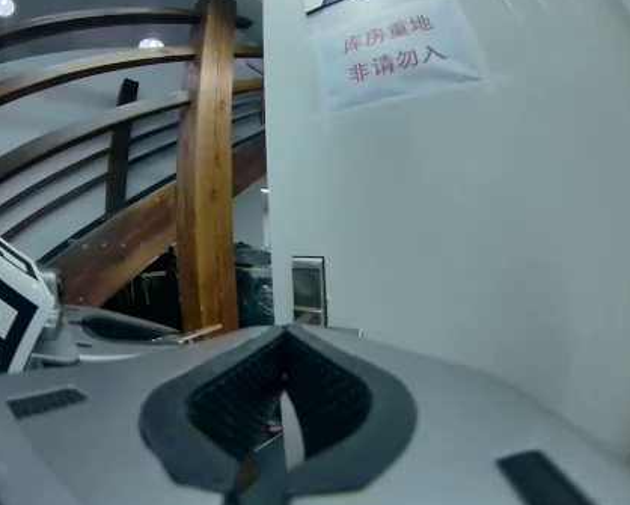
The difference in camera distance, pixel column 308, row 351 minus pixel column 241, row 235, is -2148 millimetres.
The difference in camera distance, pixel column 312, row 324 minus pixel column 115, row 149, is -835 millimetres.
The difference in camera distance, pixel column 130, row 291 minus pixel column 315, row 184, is 481 millimetres.
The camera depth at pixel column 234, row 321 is 768 millimetres.
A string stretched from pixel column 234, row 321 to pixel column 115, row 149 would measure 1741 millimetres.
